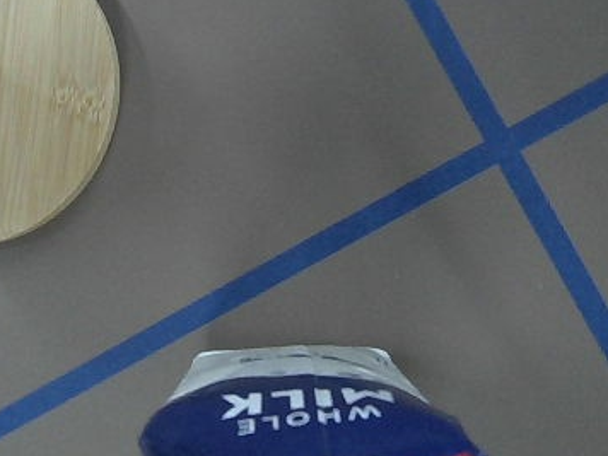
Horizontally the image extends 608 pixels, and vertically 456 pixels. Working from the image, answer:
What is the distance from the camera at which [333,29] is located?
317 mm

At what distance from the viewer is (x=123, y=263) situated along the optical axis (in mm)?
317

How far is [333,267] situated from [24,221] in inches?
4.85

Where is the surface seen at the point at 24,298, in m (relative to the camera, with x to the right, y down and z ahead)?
(-0.114, 0.029, 0.317)

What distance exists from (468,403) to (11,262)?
19.1cm

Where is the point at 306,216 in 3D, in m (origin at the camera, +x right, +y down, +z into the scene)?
(0.001, -0.005, 0.316)

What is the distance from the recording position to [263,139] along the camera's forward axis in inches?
12.46

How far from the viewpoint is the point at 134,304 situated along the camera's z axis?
317 mm

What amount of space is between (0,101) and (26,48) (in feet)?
0.076

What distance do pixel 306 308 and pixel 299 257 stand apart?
0.020m

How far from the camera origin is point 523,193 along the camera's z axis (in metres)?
0.315

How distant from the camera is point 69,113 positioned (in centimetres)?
30.7

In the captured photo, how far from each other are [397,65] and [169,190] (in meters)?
0.103

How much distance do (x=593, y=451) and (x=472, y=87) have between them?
0.487 ft

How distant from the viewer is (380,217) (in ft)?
1.035

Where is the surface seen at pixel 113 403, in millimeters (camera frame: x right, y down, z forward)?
(-77, 71, 316)

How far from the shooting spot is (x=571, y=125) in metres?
0.315

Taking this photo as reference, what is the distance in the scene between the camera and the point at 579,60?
31.5 cm
